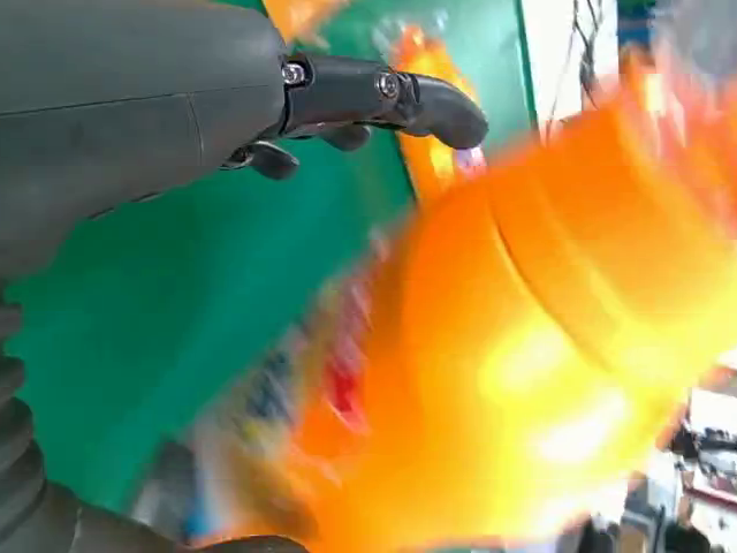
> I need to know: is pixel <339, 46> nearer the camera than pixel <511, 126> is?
Yes
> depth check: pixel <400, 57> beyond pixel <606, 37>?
No
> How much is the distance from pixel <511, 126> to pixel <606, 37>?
42.4 cm
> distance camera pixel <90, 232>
26.2 cm
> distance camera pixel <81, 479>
27.8 cm
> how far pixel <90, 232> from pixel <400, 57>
27.5 cm
